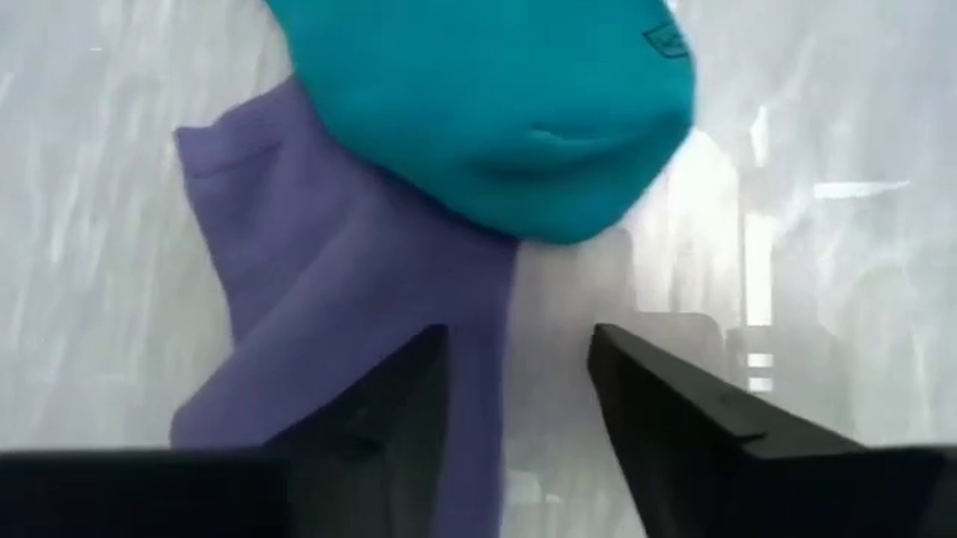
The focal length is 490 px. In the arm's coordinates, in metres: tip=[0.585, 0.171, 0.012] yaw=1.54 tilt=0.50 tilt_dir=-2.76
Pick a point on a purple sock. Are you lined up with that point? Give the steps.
Purple sock: pixel (344, 314)
Spot straight below the gripper: (523, 350)
Gap right in the image: about -0.040 m
Gap up in the image: about 0.008 m
Image right, in the arm's axes = (cos(yaw), sin(yaw)) = (cos(1.54), sin(1.54)) = (0.031, 1.000)
Image up, in the arm's axes = (-sin(yaw), cos(yaw)) = (-1.000, 0.031)
Move = gap right * image right + gap up * image up = -0.040 * (0.031, 1.000) + 0.008 * (-1.000, 0.031) = (-0.009, -0.040) m
Goal = tip + move = (0.585, 0.171) + (-0.009, -0.040) = (0.576, 0.131) m
Distance to move = sqrt((-0.009)^2 + (-0.040)^2) = 0.041 m
Lined up (within 0.02 m)? 0.041 >= 0.02, so no
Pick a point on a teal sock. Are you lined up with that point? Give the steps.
Teal sock: pixel (494, 105)
Spot straight below the gripper: (523, 350)
Gap right in the image: about -0.004 m
Gap up in the image: about 0.049 m
Image right, in the arm's axes = (cos(yaw), sin(yaw)) = (cos(1.54), sin(1.54)) = (0.031, 1.000)
Image up, in the arm's axes = (-sin(yaw), cos(yaw)) = (-1.000, 0.031)
Move = gap right * image right + gap up * image up = -0.004 * (0.031, 1.000) + 0.049 * (-1.000, 0.031) = (-0.049, -0.002) m
Goal = tip + move = (0.585, 0.171) + (-0.049, -0.002) = (0.536, 0.169) m
Distance to move = sqrt((-0.049)^2 + (-0.002)^2) = 0.049 m
Lined up (within 0.02 m)? 0.049 >= 0.02, so no
